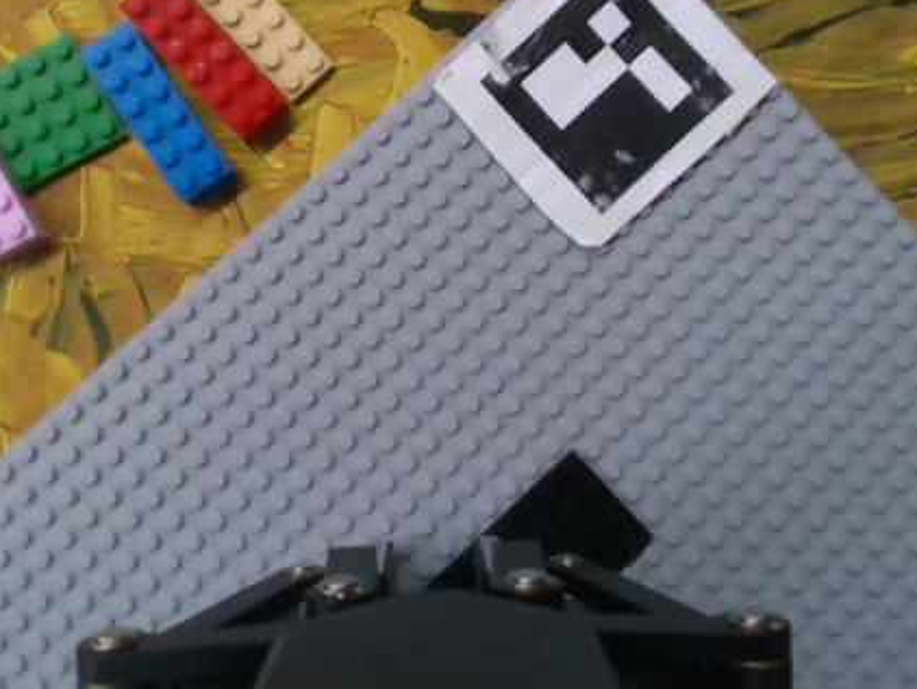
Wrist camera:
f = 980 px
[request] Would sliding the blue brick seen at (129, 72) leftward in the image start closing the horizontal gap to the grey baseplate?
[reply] no
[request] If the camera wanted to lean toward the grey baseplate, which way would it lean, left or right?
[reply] right
